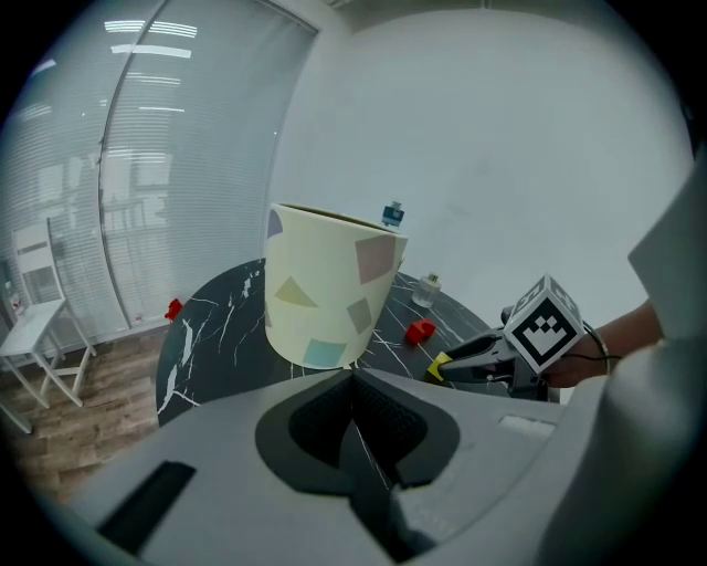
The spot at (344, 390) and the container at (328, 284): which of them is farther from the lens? The container at (328, 284) is further.
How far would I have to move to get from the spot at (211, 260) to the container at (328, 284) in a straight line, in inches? About 50.5 in apart.
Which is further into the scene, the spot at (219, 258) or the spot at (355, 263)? That's the spot at (219, 258).
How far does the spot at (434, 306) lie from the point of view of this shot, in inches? That's 19.5 in.
